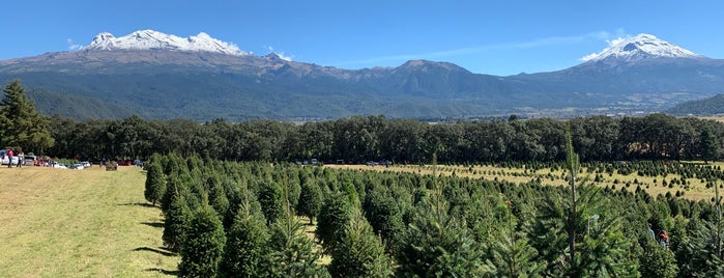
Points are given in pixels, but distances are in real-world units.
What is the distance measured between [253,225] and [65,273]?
8.07 m

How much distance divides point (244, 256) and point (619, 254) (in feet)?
34.8

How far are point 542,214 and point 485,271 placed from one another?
2.06 m

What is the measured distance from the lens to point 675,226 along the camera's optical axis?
2631cm

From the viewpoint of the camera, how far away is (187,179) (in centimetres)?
3738

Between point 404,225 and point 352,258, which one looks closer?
point 352,258

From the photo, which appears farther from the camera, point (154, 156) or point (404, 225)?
point (154, 156)

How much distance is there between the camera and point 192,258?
55.4 feet

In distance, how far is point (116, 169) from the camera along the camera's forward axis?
65562mm

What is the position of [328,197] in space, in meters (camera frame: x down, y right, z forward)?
(3.35, -1.90, 27.27)

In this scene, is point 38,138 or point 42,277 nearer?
point 42,277

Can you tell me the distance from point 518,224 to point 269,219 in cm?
1493

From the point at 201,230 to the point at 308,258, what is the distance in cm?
624

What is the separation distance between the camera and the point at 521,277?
10.4 metres

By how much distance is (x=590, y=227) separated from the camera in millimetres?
11445

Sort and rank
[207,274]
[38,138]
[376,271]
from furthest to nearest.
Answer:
[38,138]
[207,274]
[376,271]

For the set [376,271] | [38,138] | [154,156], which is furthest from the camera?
[38,138]

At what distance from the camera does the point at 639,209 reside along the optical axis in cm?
3666

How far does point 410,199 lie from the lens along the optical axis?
36469 millimetres

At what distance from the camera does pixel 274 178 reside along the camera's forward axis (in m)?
48.3

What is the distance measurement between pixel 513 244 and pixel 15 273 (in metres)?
17.7

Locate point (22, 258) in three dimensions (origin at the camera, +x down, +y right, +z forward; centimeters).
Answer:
(488, -1385, 1941)

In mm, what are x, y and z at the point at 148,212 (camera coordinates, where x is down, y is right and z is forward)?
(5176, -15123, 33750)
